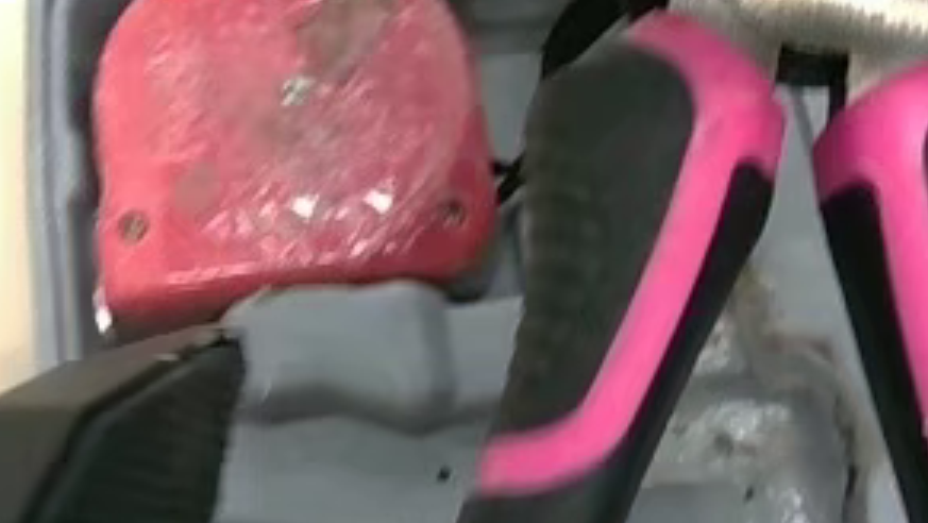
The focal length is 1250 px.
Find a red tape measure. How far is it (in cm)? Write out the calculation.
Location: (291, 135)
Edges: (93, 152), (477, 90)
Apparent size = sqrt((477 - 93)**2 + (152 - 90)**2) = 389 px
Real size ~ 5.9 cm
Distance from the camera = focal length * real size / apparent size = 1250 * 5.9 / 389 = 19.0 cm
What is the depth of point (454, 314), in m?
0.19
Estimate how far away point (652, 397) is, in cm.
9.9
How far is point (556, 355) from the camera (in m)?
0.10
